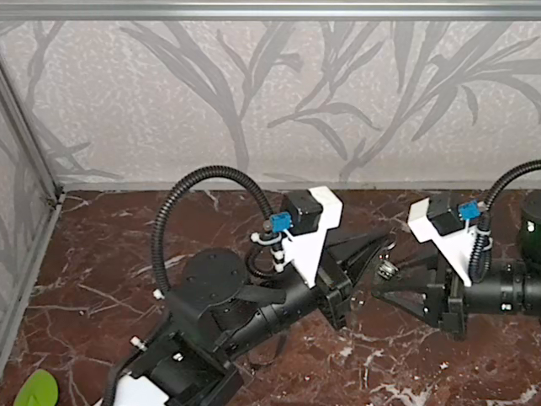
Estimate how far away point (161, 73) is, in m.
1.081
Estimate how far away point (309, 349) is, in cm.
101.0
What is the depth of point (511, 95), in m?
1.129
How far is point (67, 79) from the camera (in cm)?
107.6
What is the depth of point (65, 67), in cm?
106.2
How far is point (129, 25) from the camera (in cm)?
100.7
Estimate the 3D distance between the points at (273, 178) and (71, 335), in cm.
49.0
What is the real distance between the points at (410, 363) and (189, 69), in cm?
62.3
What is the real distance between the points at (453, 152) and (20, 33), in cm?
79.5
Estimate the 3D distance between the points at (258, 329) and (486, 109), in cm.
74.9
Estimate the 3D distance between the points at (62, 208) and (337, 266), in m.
0.814
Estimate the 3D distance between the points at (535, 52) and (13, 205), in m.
0.975
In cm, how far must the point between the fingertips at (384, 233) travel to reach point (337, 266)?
7.6
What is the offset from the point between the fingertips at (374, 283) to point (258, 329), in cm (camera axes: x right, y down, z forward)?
-11.8, 3.8, -8.6
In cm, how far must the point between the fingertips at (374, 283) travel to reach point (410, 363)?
36.4
